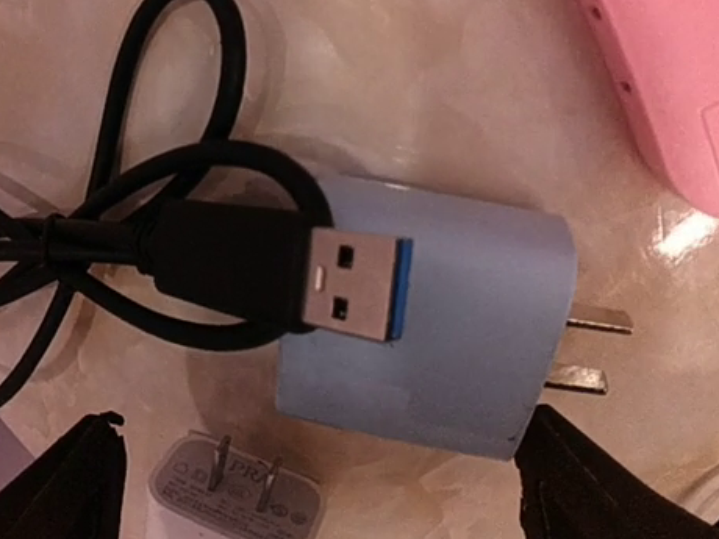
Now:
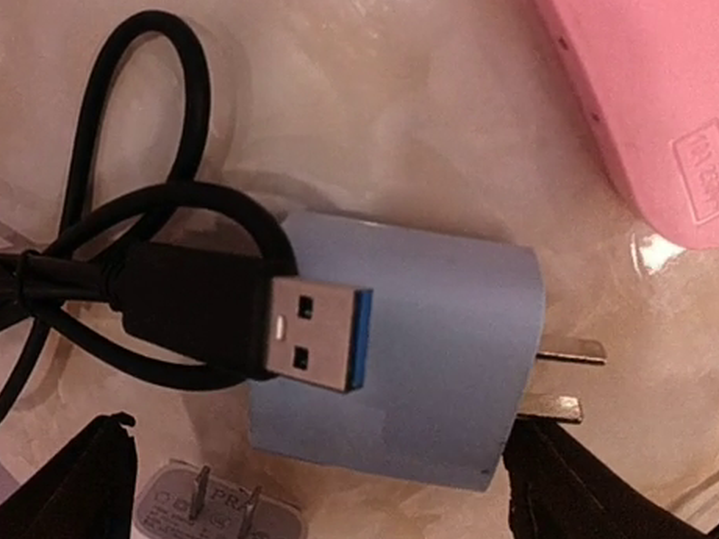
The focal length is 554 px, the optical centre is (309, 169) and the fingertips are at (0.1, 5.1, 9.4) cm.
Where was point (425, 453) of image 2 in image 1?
[453, 419]
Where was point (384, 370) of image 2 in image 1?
[416, 329]
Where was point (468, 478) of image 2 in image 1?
[494, 446]
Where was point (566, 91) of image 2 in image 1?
[596, 60]
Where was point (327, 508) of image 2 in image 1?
[346, 482]
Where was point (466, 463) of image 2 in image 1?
[493, 429]
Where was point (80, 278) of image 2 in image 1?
[109, 239]
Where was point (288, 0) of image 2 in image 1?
out of view
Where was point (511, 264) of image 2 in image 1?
[543, 229]
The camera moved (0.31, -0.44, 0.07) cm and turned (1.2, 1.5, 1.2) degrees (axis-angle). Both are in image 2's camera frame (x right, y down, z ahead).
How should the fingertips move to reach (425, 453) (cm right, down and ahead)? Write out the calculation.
Match in image 1: (453, 419)
Lens distortion: too large to triangulate
Depth by eye ≈ 7.8 cm
Right of the camera ≈ 1.8 cm
Down from the camera ≈ 4.4 cm
From the fingertips = (right, down, depth) - fingertips = (1.8, 4.4, 7.8) - (0.1, 5.1, 9.4) = (1.7, -0.7, -1.6) cm
Between the fingers? maybe
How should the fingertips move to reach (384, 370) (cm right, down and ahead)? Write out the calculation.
Match in image 1: (416, 329)
Lens distortion: too large to triangulate
Depth by eye ≈ 7.5 cm
Right of the camera = (x - centre x) × depth / focal length = (384 - 309) × 7.5 / 554 = 1.0 cm
Down from the camera = (y - centre y) × depth / focal length = (370 - 169) × 7.5 / 554 = 2.7 cm
From the fingertips = (right, down, depth) - fingertips = (1.0, 2.7, 7.5) - (0.1, 5.1, 9.4) = (0.9, -2.4, -1.9) cm
Between the fingers? no
